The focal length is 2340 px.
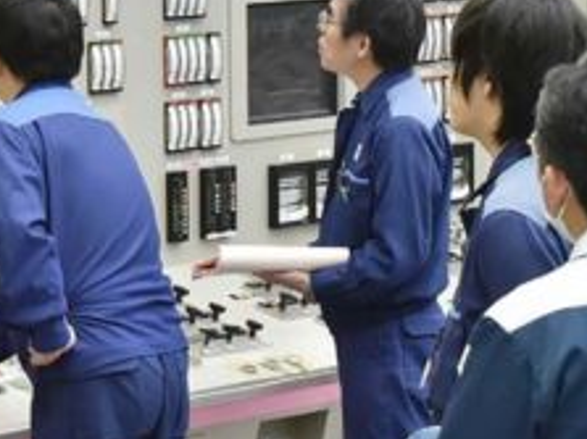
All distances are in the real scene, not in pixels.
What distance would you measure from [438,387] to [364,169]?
1279 mm

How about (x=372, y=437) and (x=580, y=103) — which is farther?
(x=372, y=437)

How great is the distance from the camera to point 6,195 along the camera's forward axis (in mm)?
4326

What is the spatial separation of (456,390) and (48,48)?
69.4 inches

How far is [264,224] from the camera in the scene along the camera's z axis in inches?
239

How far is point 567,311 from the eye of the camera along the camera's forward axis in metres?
2.86

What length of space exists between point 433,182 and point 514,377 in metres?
1.96

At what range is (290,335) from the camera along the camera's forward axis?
5498 mm

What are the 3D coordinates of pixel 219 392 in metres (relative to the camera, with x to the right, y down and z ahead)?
(-0.16, 0.37, 5.06)

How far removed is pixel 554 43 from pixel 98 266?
1.18 metres

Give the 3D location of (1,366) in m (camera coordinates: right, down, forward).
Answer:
(-0.63, 0.32, 5.07)

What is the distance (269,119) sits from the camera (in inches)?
237

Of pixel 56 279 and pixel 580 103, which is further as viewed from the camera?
pixel 56 279

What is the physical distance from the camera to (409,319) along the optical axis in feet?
15.8

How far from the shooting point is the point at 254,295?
5.83 m

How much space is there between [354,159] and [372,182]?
74mm

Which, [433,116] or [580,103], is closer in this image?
[580,103]

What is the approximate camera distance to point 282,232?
6.11 m

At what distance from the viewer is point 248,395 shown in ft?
16.8

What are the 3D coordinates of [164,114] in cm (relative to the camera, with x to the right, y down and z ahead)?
(-32, -26, 581)

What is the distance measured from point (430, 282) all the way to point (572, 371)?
6.39ft
